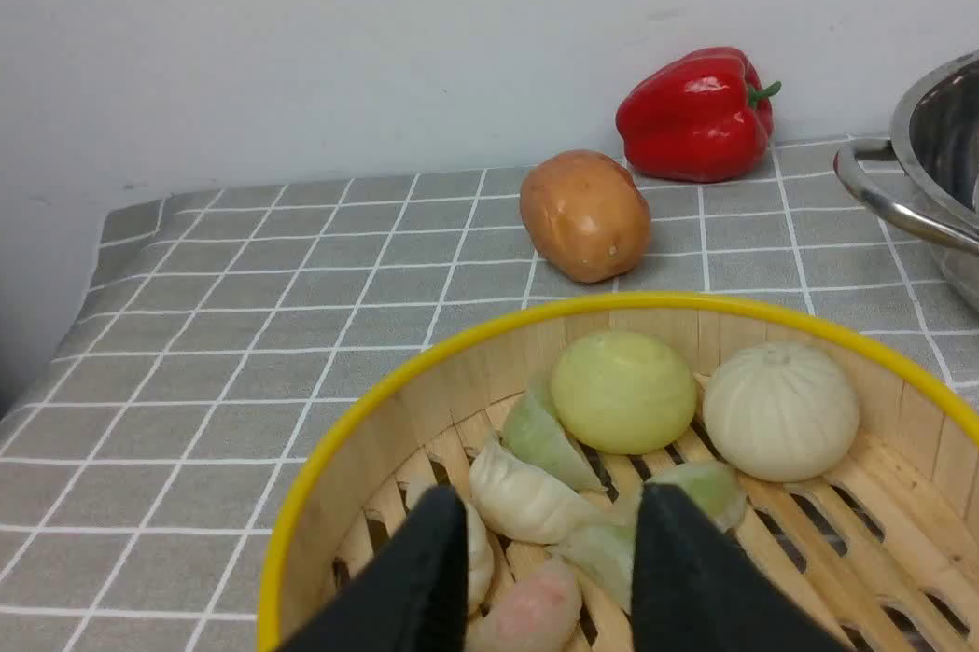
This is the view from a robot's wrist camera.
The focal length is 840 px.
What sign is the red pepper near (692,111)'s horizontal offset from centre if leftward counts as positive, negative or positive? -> negative
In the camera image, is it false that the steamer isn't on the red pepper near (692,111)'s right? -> no
